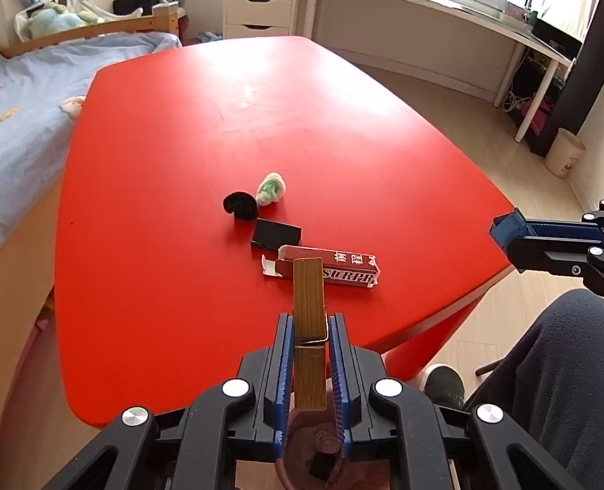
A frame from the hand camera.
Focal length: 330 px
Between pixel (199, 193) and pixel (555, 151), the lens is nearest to pixel (199, 193).
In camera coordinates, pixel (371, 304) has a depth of 259 mm.
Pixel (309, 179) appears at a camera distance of 351 mm.
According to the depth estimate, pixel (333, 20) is 1686 mm from the camera.
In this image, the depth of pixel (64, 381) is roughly 186 mm.
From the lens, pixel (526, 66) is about 1482 mm away.
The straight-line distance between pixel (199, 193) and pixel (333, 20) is 1939 mm.
